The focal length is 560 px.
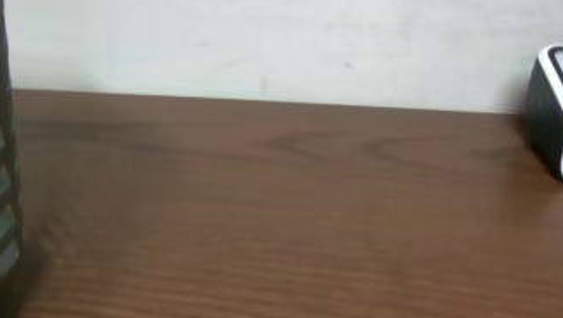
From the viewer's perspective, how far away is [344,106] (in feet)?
2.04

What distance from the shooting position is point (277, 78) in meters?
0.62

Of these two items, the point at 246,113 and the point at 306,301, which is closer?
the point at 306,301

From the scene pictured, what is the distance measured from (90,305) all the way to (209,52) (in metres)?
0.34

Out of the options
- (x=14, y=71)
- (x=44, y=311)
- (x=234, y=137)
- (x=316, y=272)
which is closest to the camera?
(x=44, y=311)

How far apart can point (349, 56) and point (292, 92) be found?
73 millimetres

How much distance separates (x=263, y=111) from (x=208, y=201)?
0.18m

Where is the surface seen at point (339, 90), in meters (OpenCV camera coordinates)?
(0.063, -0.074, 0.620)

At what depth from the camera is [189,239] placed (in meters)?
0.40

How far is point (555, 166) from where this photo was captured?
497mm

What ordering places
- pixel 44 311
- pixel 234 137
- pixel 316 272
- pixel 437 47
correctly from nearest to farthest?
1. pixel 44 311
2. pixel 316 272
3. pixel 234 137
4. pixel 437 47

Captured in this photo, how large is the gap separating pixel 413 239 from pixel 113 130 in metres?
0.31

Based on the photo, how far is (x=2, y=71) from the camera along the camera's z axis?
266 mm

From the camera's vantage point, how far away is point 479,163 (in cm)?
51.6

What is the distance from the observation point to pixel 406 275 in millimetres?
376

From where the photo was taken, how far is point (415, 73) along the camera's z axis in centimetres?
60.5

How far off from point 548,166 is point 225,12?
0.35m

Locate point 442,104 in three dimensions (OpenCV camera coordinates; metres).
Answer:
(0.177, -0.059, 0.620)

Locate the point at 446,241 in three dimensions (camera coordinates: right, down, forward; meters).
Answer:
(0.121, 0.061, 0.411)

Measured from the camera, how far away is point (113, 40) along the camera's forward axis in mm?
607

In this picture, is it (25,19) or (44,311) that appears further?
(25,19)

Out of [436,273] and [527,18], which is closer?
[436,273]

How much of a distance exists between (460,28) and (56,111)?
425 mm
